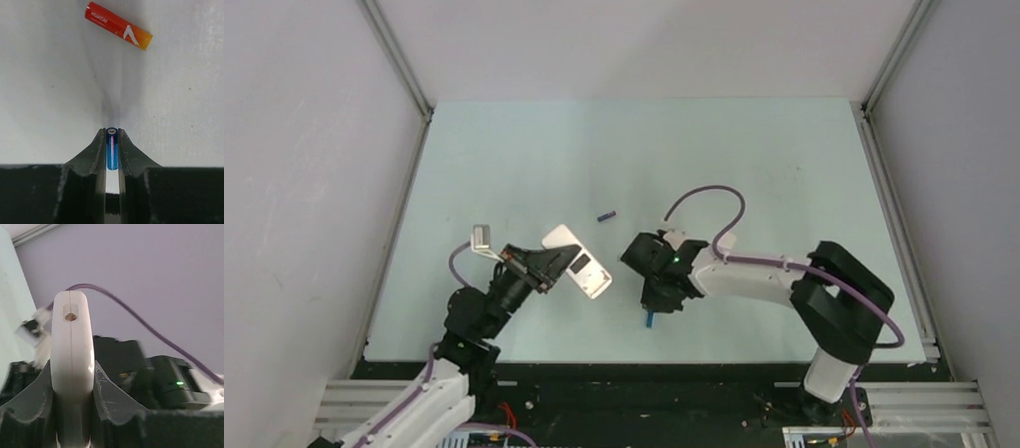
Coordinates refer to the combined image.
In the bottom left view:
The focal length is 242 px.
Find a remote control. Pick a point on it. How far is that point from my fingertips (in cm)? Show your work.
Where the fingertips would meet: pixel (74, 358), depth ≈ 14.9 cm
Remote control: pixel (72, 328), depth ≈ 10.5 cm
Forward = object depth − fingertip depth = 10.5 − 14.9 = -4.4 cm
Right of the fingertips ≈ -0.1 cm
Down from the fingertips ≈ -1.8 cm
Distance = √(forward² + right² + down²) = √((-4.4)² + (-0.1)² + (-1.8)²) = 4.8 cm
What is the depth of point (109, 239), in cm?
89.6
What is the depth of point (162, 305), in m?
0.835
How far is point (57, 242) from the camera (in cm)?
93.8
